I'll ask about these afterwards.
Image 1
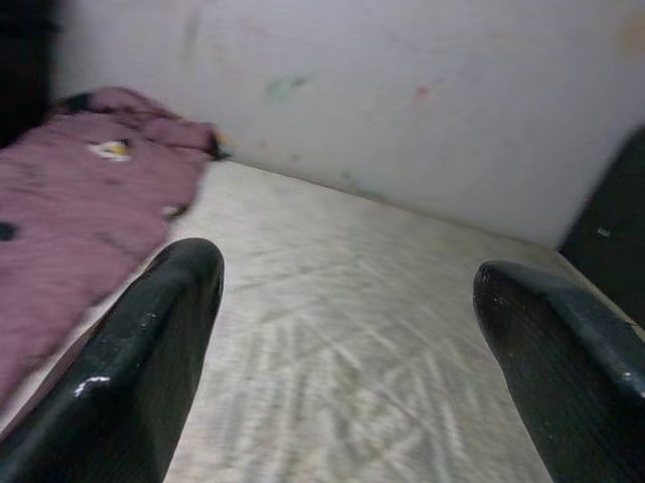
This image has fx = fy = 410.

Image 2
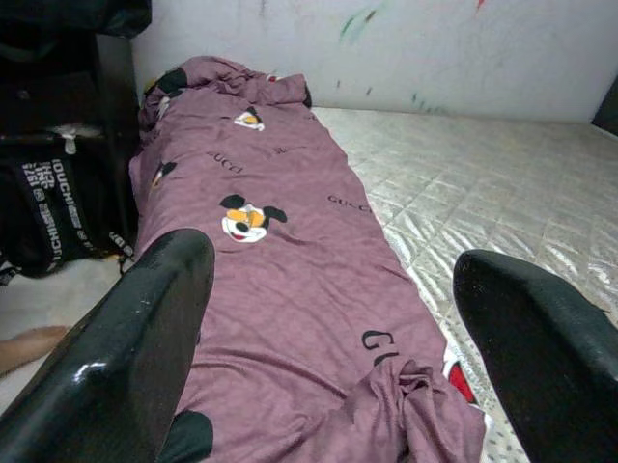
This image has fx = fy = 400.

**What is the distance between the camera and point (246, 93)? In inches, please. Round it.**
49 inches.

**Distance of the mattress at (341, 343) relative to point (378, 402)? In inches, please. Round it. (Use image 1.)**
5 inches.

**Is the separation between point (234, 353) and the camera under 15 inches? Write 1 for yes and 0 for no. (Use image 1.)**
0

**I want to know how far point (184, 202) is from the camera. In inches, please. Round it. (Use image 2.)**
31 inches.

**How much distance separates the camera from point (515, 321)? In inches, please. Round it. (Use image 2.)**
3 inches.

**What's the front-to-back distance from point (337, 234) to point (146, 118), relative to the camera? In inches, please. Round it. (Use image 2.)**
20 inches.

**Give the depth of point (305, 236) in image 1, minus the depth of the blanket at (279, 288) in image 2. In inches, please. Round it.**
18 inches.

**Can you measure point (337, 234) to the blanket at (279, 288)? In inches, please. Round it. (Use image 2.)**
7 inches.

